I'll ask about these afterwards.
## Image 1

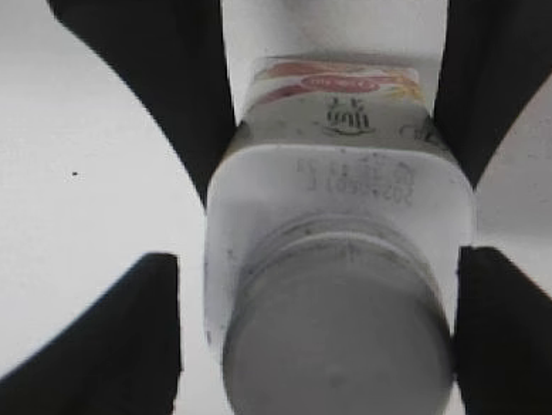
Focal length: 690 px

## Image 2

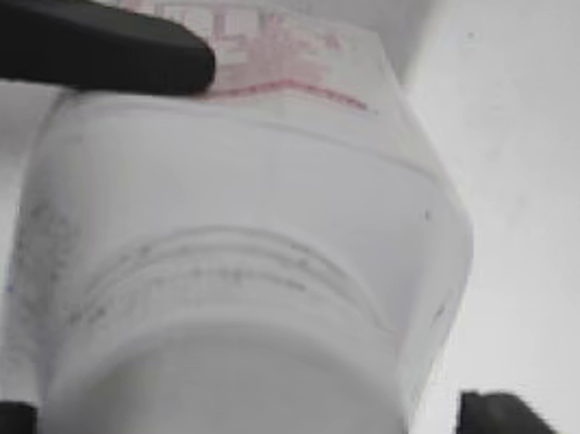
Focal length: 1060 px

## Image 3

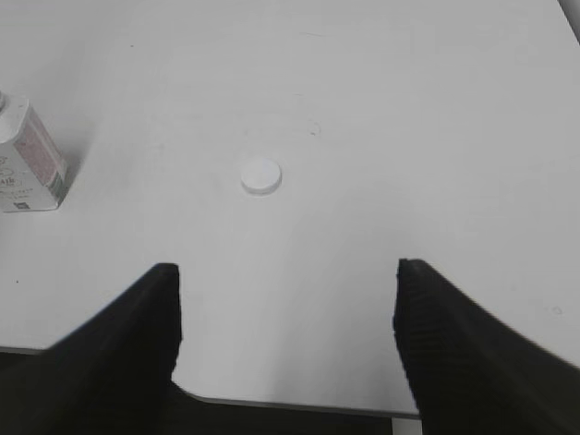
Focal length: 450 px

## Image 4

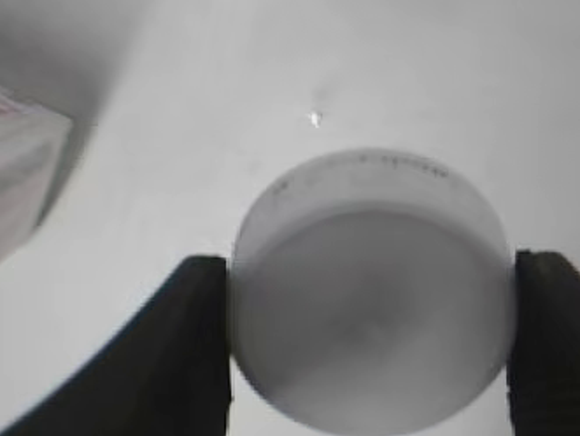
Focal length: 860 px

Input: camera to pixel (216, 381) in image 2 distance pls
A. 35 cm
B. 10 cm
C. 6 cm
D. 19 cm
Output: B
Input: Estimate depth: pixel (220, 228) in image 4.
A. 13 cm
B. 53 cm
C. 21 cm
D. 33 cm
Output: D
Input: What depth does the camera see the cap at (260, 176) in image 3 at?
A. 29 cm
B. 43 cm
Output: B
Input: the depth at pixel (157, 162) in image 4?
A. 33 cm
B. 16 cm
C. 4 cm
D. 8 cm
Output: A
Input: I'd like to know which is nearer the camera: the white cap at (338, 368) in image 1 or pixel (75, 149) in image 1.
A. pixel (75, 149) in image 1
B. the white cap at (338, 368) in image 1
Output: B
